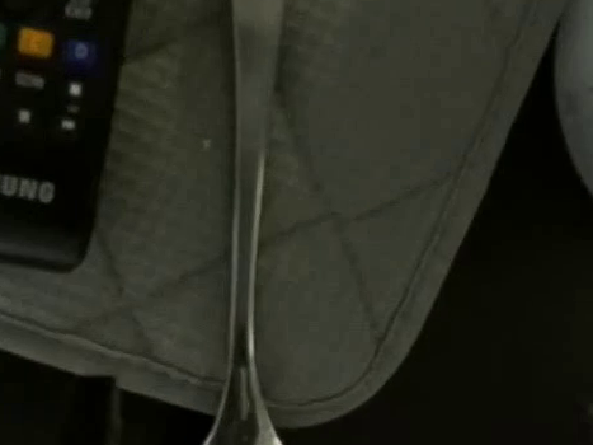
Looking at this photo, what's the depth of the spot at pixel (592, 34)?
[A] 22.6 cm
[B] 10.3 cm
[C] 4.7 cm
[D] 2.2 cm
[A]
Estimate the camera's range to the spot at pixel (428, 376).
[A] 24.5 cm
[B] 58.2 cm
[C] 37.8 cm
[A]
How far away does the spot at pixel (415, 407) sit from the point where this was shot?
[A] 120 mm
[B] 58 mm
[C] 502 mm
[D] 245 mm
[D]
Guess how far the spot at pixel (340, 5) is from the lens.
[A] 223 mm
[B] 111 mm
[A]
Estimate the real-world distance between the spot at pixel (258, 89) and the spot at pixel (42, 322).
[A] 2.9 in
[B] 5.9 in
[A]
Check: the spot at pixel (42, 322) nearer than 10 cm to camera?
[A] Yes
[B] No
[B]
